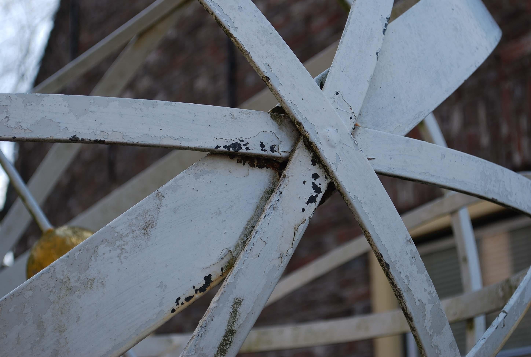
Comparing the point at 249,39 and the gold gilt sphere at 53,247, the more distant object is the gold gilt sphere at 53,247.
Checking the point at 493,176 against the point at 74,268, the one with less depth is the point at 74,268.
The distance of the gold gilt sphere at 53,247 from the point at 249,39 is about 33.7 cm.
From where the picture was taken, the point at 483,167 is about 75.6 cm away.
